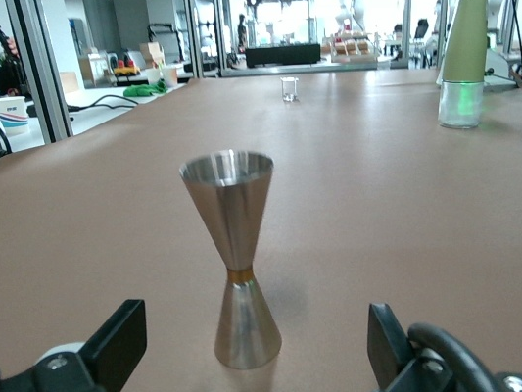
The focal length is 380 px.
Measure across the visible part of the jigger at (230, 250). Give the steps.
Actual size ≈ 12.4 cm
Edges: (225, 151), (236, 367)
Apparent size = √((236 - 225)² + (367 - 151)²) = 216 px
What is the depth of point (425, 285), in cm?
27.7
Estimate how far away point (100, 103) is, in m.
1.30
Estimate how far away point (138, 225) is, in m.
0.40
